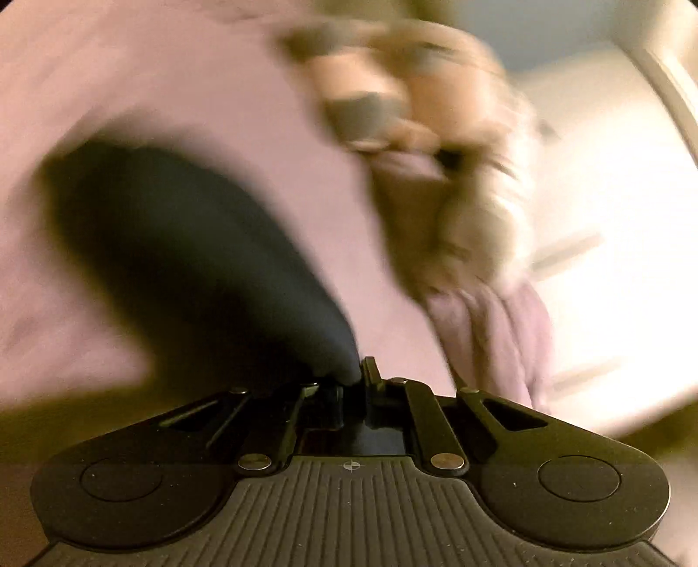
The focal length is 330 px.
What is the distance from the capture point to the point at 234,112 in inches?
11.09

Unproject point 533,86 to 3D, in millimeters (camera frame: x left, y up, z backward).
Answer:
(-1296, 1418, -1689)

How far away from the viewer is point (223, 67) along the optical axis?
0.288m

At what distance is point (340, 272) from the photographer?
354 mm

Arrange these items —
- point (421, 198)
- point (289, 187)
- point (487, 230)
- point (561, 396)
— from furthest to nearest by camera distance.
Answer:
1. point (561, 396)
2. point (421, 198)
3. point (487, 230)
4. point (289, 187)

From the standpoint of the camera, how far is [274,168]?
31.0 centimetres

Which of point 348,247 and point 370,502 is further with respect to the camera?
point 348,247

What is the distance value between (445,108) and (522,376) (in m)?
0.556

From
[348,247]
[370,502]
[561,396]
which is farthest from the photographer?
[561,396]

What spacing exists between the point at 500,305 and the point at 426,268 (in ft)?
0.594

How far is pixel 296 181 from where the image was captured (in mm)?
343

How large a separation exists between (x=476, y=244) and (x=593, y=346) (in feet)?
6.051

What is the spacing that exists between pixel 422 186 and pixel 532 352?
0.421 m

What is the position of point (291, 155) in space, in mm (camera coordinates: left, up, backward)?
(67, 155, -355)

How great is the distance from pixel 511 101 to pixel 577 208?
4.773 ft

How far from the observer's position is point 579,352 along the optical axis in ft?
5.524

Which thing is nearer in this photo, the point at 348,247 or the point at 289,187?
the point at 289,187

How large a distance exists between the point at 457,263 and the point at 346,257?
0.217 metres

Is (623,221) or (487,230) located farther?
(623,221)

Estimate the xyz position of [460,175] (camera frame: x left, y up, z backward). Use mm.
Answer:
(-205, 207, -548)

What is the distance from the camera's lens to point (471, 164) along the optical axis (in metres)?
0.541

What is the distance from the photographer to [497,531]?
40 mm

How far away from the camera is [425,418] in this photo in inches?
3.14
